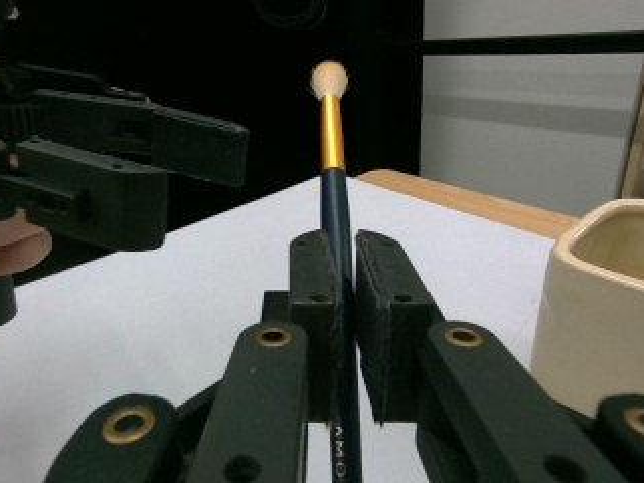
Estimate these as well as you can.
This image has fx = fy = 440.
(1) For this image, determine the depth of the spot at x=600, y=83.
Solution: That's 122.6 cm.
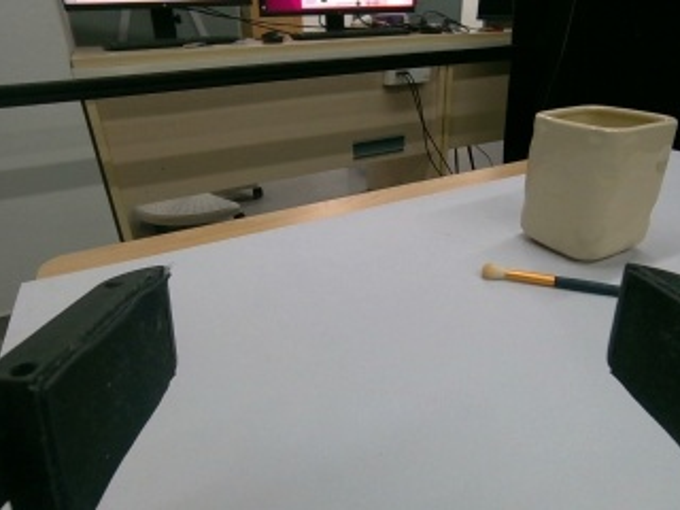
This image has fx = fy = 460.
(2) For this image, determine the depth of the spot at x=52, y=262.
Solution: That's 45.4 cm.
